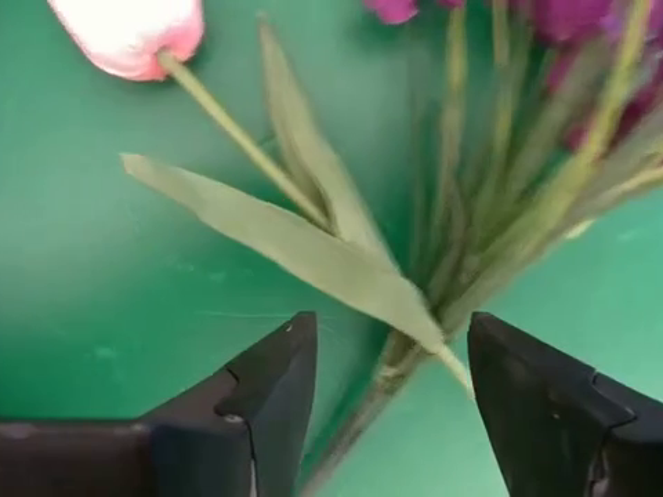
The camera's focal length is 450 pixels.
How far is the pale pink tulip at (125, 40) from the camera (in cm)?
12.0
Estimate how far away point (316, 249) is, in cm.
13.6
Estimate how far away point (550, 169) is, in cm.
14.7
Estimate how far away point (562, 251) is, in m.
0.17
